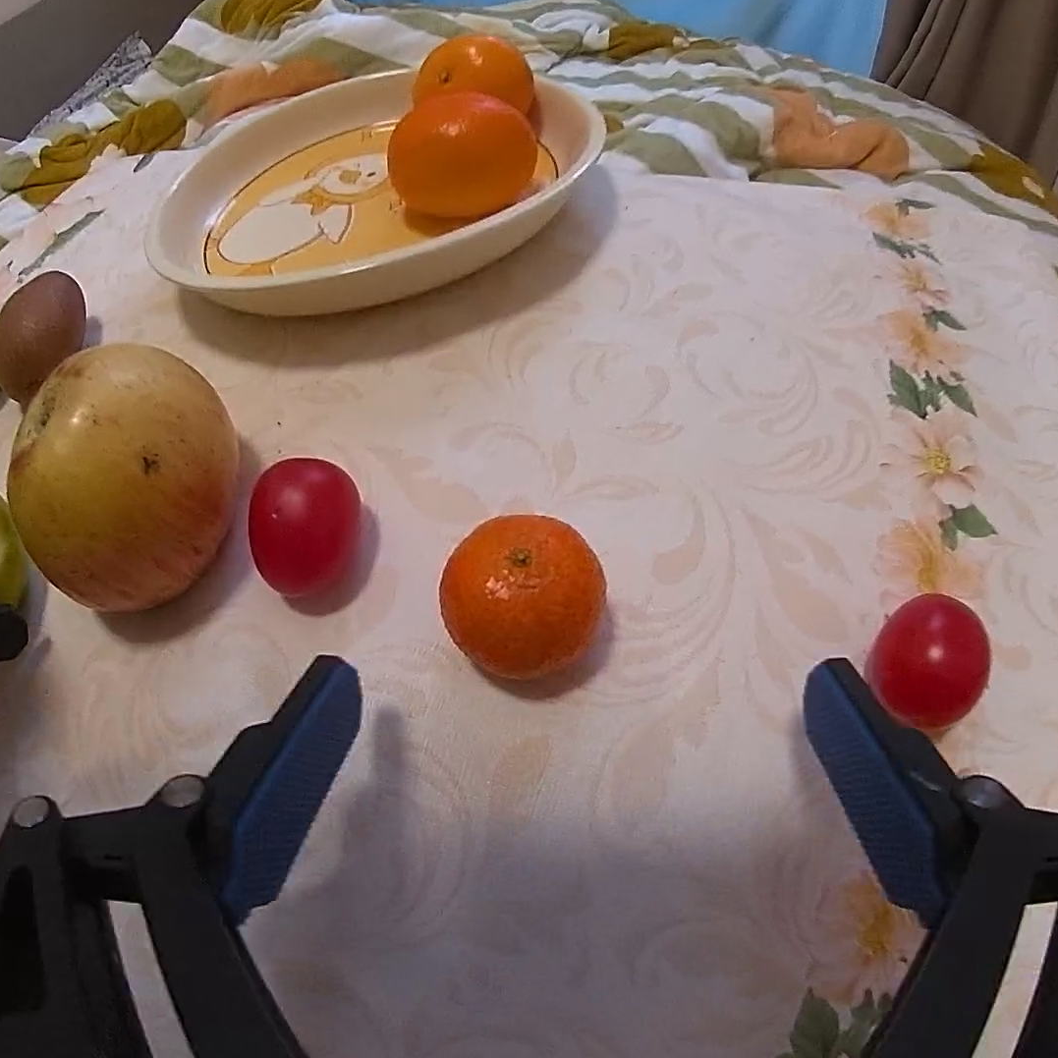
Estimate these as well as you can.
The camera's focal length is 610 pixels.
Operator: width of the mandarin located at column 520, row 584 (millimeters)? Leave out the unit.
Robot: 35
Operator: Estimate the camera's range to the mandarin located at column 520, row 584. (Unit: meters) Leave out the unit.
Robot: 0.119
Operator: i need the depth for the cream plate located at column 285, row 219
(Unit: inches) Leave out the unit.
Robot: 8.9
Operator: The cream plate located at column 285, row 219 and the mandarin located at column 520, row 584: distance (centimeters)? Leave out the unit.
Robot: 21.7
